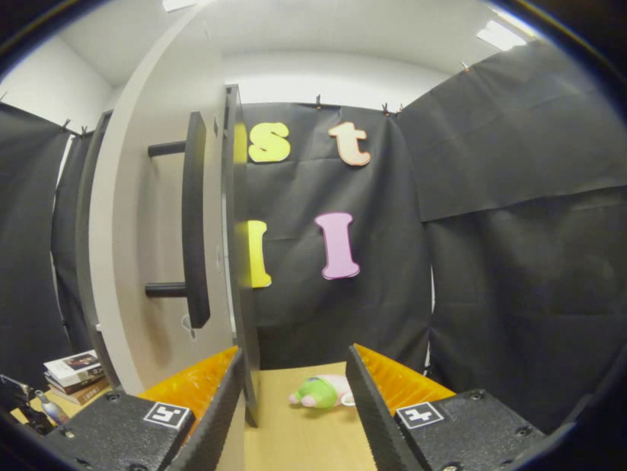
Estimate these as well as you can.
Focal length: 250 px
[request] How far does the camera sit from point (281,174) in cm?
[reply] 98.3
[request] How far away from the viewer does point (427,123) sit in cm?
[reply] 88.1
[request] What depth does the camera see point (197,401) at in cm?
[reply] 7.2
